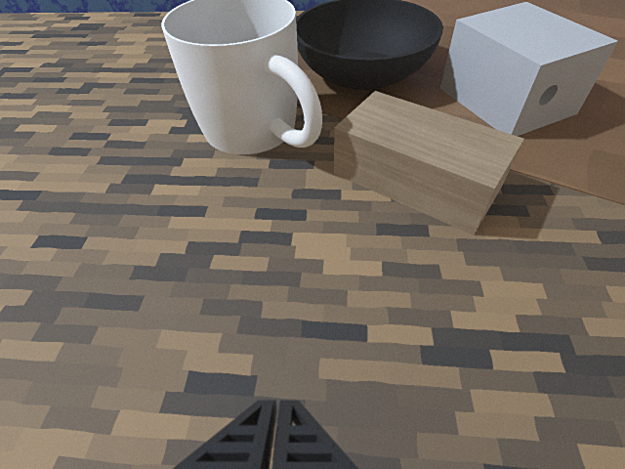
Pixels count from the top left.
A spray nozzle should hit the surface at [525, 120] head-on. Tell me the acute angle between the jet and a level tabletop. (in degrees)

0

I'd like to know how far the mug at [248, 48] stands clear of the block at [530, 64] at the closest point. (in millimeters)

114

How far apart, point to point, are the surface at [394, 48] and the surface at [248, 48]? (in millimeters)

177

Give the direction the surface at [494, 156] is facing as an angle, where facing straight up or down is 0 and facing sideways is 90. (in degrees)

0

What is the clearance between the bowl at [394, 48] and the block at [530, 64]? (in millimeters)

8

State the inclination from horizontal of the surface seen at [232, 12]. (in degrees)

89

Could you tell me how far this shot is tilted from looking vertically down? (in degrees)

40

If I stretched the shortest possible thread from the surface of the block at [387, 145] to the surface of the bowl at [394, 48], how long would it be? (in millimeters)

31

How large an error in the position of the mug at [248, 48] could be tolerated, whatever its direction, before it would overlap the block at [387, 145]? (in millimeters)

8

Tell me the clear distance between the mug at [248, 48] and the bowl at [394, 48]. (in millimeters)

18

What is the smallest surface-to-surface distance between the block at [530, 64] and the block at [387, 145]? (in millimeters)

47

